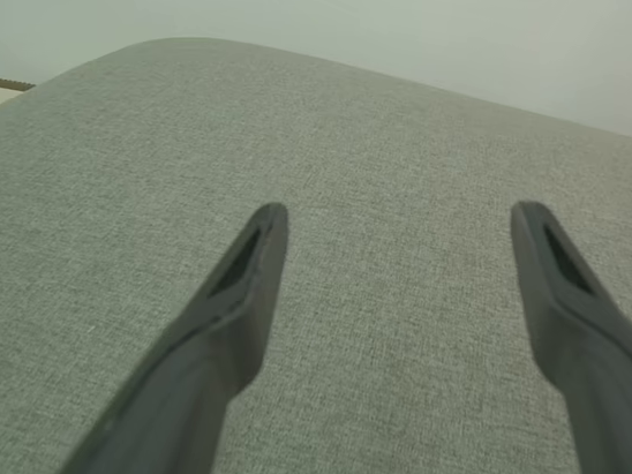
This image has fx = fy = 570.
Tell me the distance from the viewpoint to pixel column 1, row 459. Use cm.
19.2 cm or so.
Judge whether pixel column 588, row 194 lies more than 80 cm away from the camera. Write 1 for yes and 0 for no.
0
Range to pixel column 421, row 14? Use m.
Looks like 0.574 m.
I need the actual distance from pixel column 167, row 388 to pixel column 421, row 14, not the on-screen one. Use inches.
Best guess: 22.6 in.
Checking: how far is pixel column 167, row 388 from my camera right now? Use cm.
7.7 cm from the camera.
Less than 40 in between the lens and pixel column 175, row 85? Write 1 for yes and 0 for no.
1
